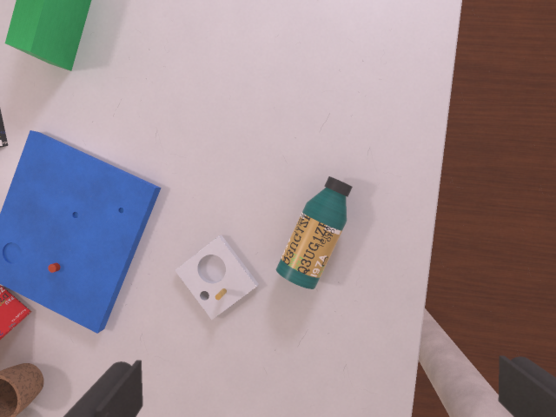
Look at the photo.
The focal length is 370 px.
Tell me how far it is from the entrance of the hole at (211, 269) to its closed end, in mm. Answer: roughly 10 millimetres
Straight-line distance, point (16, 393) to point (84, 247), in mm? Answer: roughly 202 millimetres
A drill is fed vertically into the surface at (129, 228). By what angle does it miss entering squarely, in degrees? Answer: roughly 0°
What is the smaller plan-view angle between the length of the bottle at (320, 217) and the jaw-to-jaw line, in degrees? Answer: roughly 65°
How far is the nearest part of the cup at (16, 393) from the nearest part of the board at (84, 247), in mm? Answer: roughly 89 millimetres
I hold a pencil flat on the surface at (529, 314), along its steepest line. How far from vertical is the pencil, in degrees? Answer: roughly 90°
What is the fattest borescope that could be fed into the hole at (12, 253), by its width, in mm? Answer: roughly 29 millimetres
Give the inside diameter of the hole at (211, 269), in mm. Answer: roughly 37 millimetres
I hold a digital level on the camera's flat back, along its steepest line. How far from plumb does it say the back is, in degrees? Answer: roughly 82°
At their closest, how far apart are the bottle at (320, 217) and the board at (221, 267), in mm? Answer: roughly 37 millimetres
